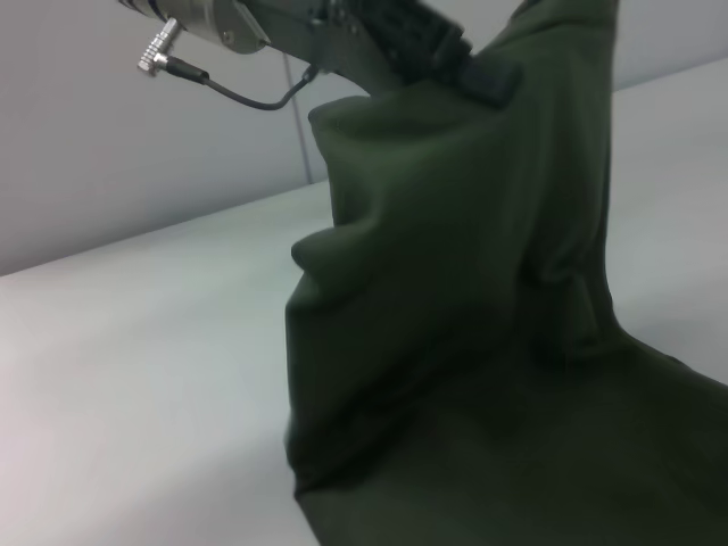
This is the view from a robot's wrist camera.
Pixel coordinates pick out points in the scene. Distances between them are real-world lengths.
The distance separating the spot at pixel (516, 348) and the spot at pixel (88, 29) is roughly 57.2cm.
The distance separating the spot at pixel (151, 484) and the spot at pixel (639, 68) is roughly 95.0cm.
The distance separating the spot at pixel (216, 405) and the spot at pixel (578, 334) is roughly 23.3cm.
